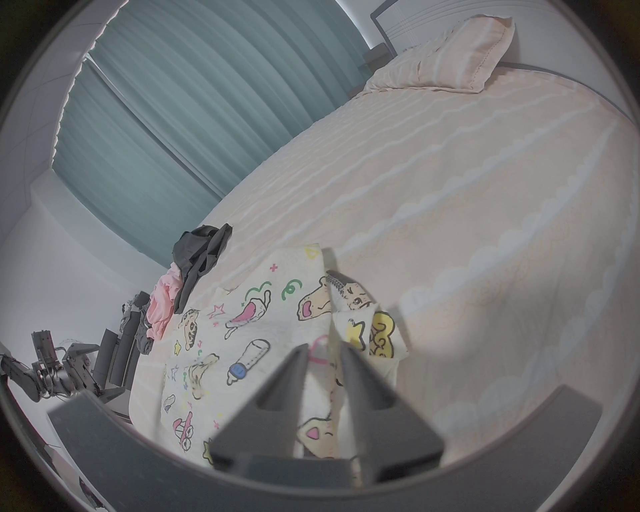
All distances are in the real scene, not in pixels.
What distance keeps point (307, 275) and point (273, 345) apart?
6.6 centimetres

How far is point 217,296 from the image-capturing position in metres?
0.233

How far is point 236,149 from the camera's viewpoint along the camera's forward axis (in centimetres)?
120.1

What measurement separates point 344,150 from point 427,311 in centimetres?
34.4

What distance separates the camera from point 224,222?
2.004 feet

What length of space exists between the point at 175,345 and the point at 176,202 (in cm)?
188.4

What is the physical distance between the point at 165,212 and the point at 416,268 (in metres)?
2.233

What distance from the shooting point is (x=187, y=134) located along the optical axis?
100.5 cm

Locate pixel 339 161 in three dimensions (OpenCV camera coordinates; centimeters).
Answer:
(3.8, -18.0, 30.0)

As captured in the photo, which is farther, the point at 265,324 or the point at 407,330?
the point at 265,324

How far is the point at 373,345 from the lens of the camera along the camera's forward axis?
0.094 meters

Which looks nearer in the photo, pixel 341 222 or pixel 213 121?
pixel 341 222

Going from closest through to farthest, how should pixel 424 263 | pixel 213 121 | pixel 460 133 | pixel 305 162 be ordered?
pixel 424 263, pixel 460 133, pixel 305 162, pixel 213 121

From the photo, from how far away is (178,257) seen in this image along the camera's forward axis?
497mm

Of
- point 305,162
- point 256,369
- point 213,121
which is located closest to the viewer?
point 256,369

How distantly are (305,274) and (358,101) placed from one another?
2.968 ft

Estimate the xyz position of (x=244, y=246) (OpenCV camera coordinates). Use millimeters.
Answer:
(-148, -21, 327)

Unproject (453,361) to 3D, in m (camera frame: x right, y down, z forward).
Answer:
(0.075, 0.059, 0.072)

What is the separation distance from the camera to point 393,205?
0.537 ft

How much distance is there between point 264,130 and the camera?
44.82 inches

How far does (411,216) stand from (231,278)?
288mm

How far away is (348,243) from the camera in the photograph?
0.171 m
